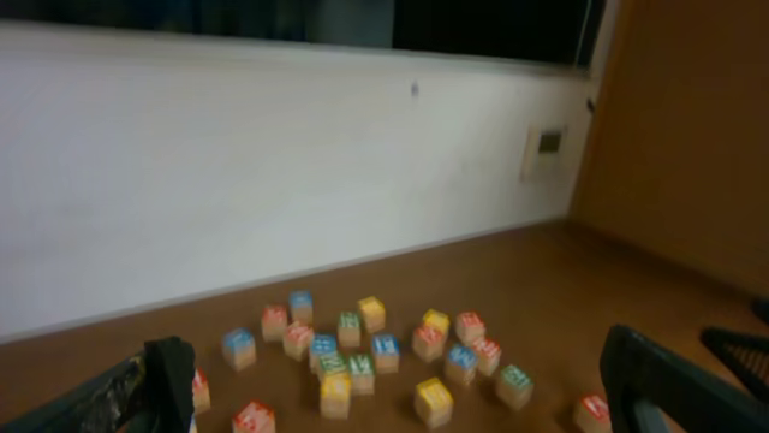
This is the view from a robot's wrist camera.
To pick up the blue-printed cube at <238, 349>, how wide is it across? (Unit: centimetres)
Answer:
Looks like 4.1 centimetres.
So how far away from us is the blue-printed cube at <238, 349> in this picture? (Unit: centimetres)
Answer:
It's 49.4 centimetres away.
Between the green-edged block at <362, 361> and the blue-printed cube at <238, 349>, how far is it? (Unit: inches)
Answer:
My estimate is 6.2 inches.
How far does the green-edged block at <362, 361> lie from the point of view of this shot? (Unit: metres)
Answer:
Roughly 0.490 metres from the viewpoint.
